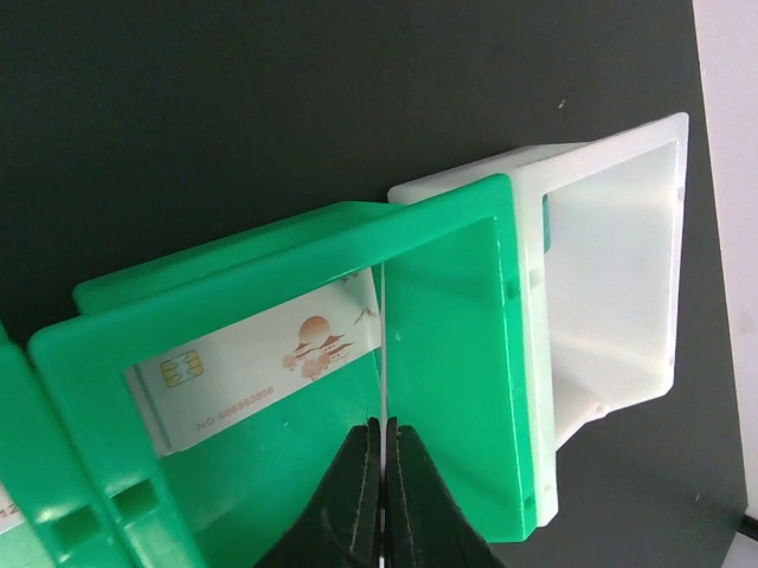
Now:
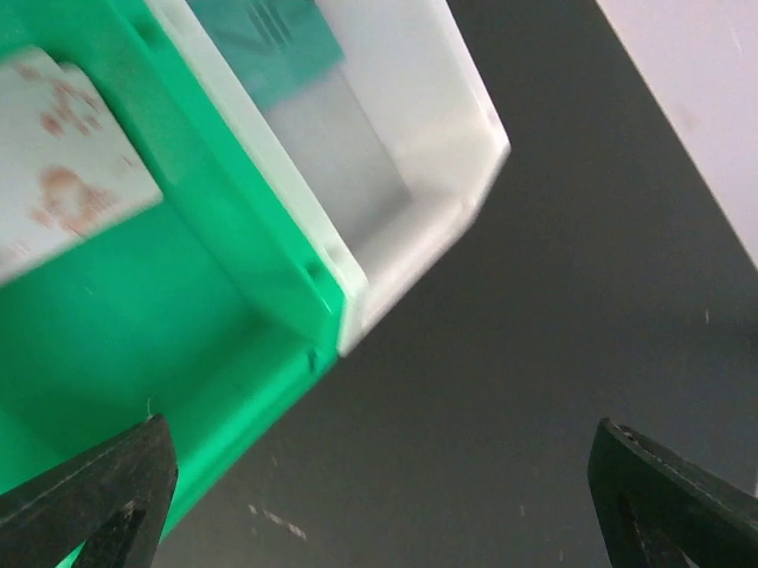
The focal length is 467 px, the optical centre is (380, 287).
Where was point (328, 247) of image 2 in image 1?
[545, 485]
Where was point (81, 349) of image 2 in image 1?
[260, 479]
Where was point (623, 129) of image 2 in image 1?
[696, 327]
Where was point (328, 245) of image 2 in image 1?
[546, 483]
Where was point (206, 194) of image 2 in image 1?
[445, 389]
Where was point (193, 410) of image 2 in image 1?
hidden
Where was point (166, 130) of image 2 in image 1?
[450, 340]
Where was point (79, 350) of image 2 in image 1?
[259, 480]
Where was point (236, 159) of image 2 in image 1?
[517, 402]
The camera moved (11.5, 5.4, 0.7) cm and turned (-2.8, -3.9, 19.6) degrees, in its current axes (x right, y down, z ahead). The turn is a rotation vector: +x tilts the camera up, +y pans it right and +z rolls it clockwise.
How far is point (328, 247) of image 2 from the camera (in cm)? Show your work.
In image 1: (545, 485)
Lens distortion: small
Without the rotation = (545, 485) rotated by (2.8, 3.9, -19.6) degrees = (633, 392)
Disparity in x = 633 − 328 = 305 px
Pixels from centre = 633 − 380 = 253 px
Depth = (focal length × move right − pixels from centre × move ahead) / disparity = (467 × 11.5 − 253 × 0.7) / 305 = (5370.5 − 177.1) / 305 = 5193.4 / 305 = 17.0 cm
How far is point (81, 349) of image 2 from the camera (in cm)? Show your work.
In image 1: (260, 479)
Lens distortion: small
Without the rotation = (260, 479) rotated by (2.8, 3.9, -19.6) degrees = (360, 474)
Disparity in x = 360 − 81 = 279 px
Pixels from centre = 360 − 380 = -20 px
Depth = (focal length × move right − pixels from centre × move ahead) / disparity = (467 × 11.5 − (-20) × 0.7) / 279 = (5370.5 − (-14)) / 279 = 5384.5 / 279 = 19.3 cm
